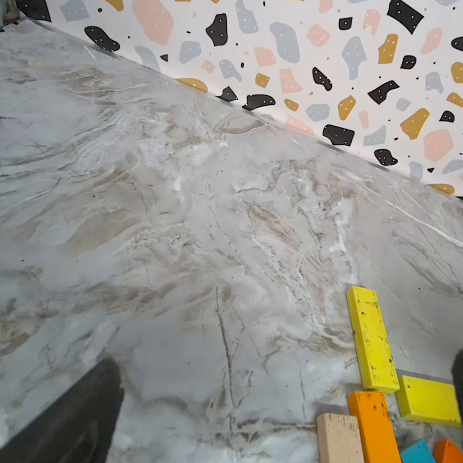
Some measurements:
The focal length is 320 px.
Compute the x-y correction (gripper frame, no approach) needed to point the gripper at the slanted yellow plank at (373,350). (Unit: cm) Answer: Move the gripper 9.0 cm right and 16.3 cm down.
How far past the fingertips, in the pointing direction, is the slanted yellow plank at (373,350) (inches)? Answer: Roughly 5.4 in.
